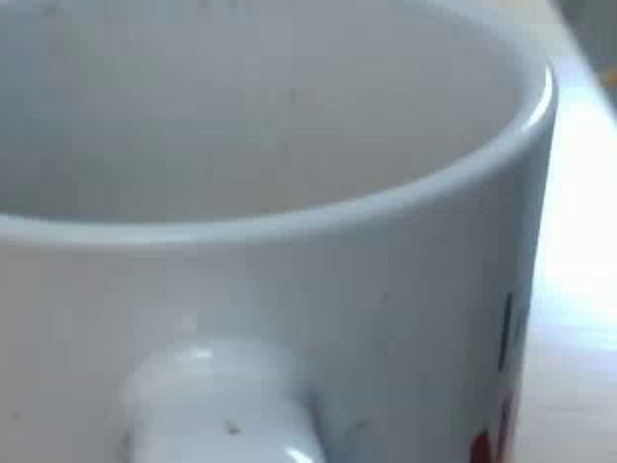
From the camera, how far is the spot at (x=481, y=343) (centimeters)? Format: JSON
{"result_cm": 14.3}
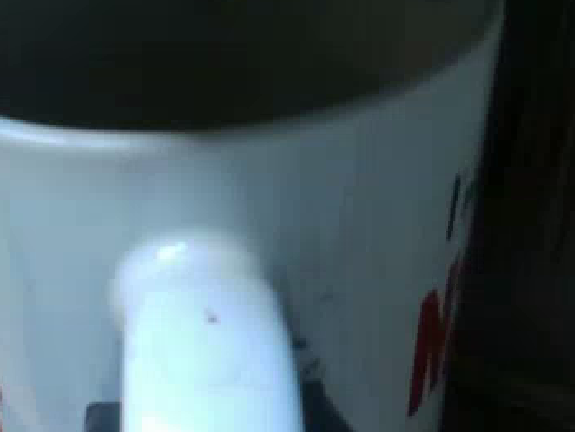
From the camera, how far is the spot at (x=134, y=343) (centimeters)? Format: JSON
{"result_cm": 10.0}
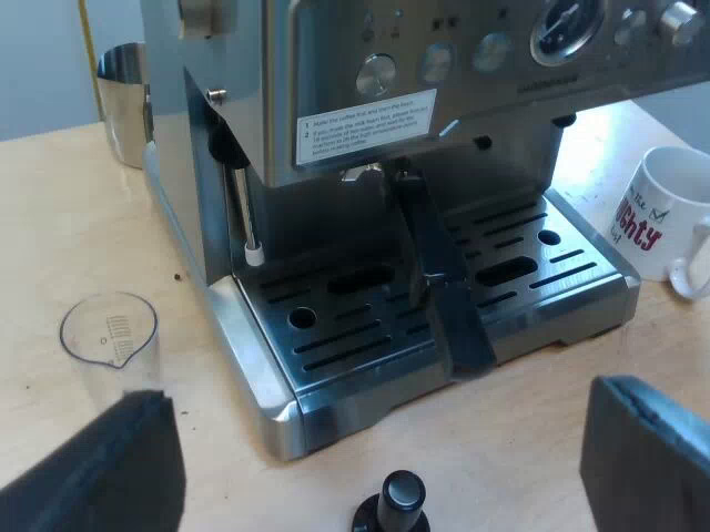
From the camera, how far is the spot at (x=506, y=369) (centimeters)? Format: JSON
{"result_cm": 52.8}
